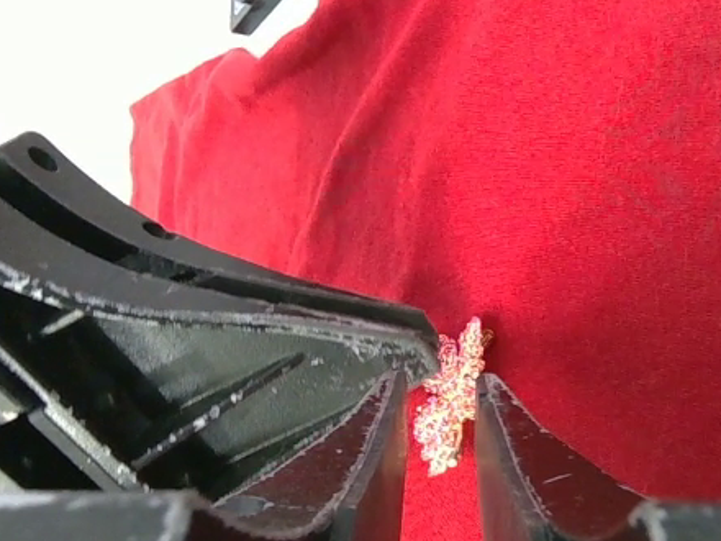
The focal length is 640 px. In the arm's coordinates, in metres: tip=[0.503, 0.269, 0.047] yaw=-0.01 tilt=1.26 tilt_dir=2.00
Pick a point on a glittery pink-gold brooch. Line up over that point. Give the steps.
Glittery pink-gold brooch: pixel (446, 409)
Where the gripper would land: (507, 388)
Gap right in the picture ≈ -0.020 m
Gap up in the picture ≈ -0.005 m
Picture right, in the arm's axes = (cos(yaw), sin(yaw)) = (cos(-0.01), sin(-0.01)) = (1.000, -0.010)
Picture up, in the arm's axes = (-sin(yaw), cos(yaw)) = (0.010, 1.000)
Move = gap right × picture right + gap up × picture up = -0.020 × (1.000, -0.010) + (-0.005) × (0.010, 1.000) = (-0.020, -0.005) m
Target = tip + move = (0.503, 0.269) + (-0.020, -0.005) = (0.483, 0.264) m
Distance to move = √((-0.020)² + (-0.005)²) = 0.021 m
Already lined up (within 0.02 m)? 0.021 ≥ 0.02, so no
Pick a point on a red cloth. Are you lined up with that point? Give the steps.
Red cloth: pixel (654, 145)
Where the gripper would land: (507, 388)
Gap right in the picture ≈ 0.049 m
Gap up in the picture ≈ 0.046 m
Picture right, in the arm's axes = (cos(yaw), sin(yaw)) = (cos(-0.01), sin(-0.01)) = (1.000, -0.010)
Picture up, in the arm's axes = (-sin(yaw), cos(yaw)) = (0.010, 1.000)
Move = gap right × picture right + gap up × picture up = 0.049 × (1.000, -0.010) + 0.046 × (0.010, 1.000) = (0.049, 0.046) m
Target = tip + move = (0.503, 0.269) + (0.049, 0.046) = (0.552, 0.315) m
Distance to move = √(0.049² + 0.046²) = 0.067 m
Lined up (within 0.02 m)? 0.067 ≥ 0.02, so no
